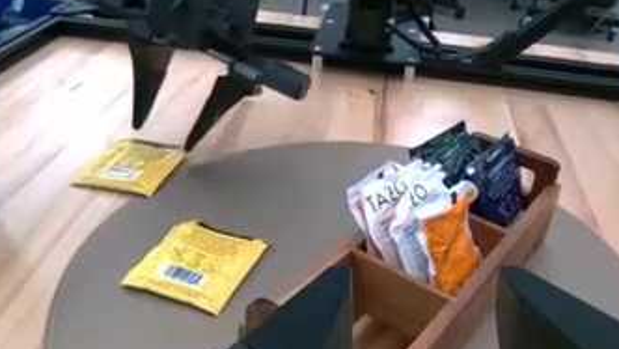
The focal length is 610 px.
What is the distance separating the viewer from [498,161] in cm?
37.9

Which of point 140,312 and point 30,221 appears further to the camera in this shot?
point 30,221

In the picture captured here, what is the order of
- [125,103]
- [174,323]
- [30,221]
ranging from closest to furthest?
[174,323]
[30,221]
[125,103]

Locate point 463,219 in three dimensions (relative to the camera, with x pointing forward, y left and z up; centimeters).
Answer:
(33.7, -8.8, -2.6)

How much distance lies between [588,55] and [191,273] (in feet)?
2.084

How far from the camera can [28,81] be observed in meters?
0.636

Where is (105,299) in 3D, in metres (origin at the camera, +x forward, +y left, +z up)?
(0.370, 0.120, -0.075)

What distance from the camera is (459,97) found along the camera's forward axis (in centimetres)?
66.4

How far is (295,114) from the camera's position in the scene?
0.602m

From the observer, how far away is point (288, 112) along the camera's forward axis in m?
0.605

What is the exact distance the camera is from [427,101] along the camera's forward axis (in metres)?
0.648

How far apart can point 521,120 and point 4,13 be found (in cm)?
283.4

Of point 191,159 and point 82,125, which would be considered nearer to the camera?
point 191,159

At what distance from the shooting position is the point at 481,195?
14.40 inches

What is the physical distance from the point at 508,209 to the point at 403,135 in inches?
8.54

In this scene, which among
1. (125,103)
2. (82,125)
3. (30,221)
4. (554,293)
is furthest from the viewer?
(125,103)

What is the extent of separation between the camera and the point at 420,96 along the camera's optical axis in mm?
663

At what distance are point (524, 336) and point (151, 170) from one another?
17.15 inches

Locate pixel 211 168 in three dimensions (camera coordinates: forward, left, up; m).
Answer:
(0.505, 0.078, 0.004)

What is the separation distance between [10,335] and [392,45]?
521mm

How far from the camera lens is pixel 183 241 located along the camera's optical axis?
41.2 cm

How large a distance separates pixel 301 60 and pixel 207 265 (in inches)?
15.22

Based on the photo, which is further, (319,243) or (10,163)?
(10,163)
